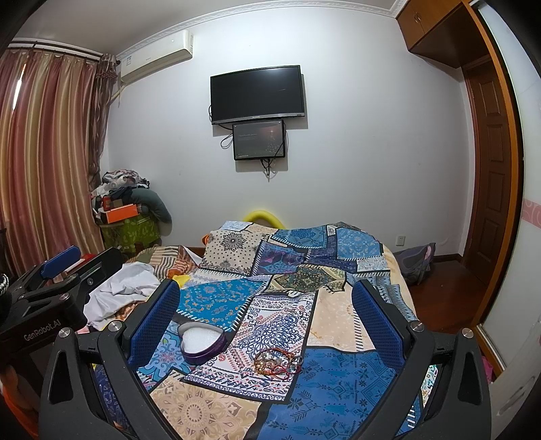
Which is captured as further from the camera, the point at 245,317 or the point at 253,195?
the point at 253,195

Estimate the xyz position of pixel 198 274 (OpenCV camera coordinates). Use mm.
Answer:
(-257, 200, 784)

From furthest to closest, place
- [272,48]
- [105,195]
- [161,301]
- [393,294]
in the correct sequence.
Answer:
[105,195]
[272,48]
[393,294]
[161,301]

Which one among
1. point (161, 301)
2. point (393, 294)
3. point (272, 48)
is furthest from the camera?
point (272, 48)

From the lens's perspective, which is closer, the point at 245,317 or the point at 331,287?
the point at 245,317

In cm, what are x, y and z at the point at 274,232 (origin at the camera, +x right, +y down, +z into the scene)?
(5.1, 4.2, 101.5)

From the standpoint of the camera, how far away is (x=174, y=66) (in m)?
1.448

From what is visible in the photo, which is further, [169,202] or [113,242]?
[169,202]

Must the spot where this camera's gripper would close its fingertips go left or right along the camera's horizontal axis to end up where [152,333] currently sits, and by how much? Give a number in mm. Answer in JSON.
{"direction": "left", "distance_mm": 53}

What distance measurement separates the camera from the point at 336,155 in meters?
1.488

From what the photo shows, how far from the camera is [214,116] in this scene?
1.480 meters

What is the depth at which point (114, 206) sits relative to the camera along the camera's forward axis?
1403 mm

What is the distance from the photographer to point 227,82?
1381 mm

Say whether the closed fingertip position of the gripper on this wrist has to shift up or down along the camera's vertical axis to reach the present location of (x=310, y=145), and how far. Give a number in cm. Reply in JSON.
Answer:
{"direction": "up", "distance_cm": 64.0}

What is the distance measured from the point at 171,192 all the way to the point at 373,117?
6.119 feet

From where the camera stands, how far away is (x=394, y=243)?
160.0 centimetres

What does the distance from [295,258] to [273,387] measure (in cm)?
63.8

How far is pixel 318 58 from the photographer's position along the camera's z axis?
126.6 cm

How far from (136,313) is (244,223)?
97.7 centimetres

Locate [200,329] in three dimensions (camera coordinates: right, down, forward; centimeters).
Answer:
(-13.4, 22.2, 38.5)

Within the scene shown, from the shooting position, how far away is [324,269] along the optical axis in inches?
26.31

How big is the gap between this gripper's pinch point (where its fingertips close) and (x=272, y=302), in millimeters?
407

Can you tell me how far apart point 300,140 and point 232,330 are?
1.435 meters

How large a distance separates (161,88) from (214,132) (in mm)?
798

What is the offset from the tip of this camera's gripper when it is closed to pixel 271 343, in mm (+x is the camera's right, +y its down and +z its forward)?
(12, 177, 203)

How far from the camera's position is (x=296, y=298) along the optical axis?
502mm

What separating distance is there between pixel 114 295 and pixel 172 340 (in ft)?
1.807
